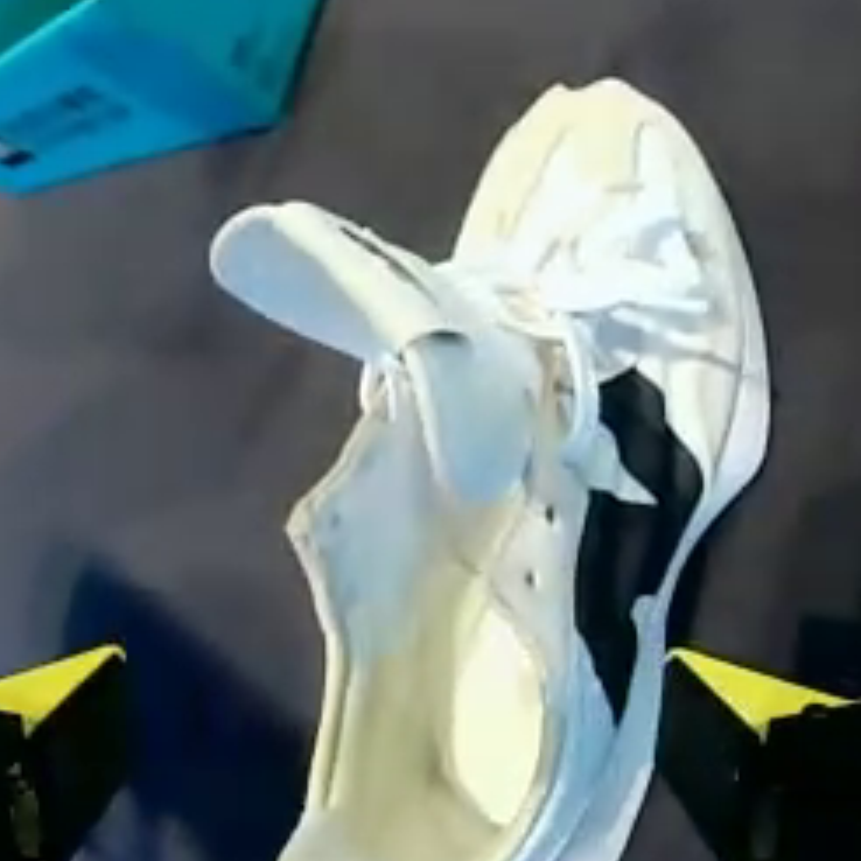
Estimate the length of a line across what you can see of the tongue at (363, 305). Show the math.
Real span ≈ 7.3 cm
Opposite edges: (254, 208), (526, 450)
Span in the image = √((526 − 254)² + (450 − 208)²) = 364 px
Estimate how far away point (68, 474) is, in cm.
45.6
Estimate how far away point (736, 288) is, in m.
0.215
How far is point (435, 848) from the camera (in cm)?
17.5
